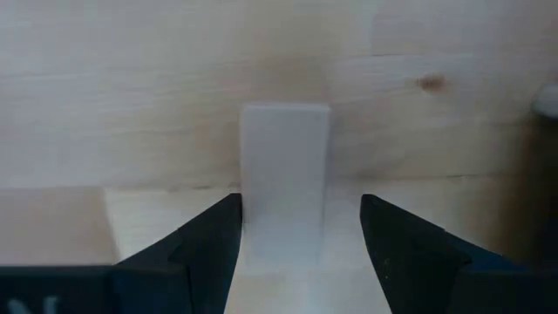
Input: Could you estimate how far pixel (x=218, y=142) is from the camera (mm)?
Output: 109 millimetres
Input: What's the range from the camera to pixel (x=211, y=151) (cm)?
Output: 11.0 centimetres
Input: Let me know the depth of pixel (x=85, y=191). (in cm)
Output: 12.2 centimetres
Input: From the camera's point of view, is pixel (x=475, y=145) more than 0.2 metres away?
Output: no
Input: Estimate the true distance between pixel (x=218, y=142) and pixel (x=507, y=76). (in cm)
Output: 10.3 centimetres
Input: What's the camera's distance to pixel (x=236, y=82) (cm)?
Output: 10.1 centimetres
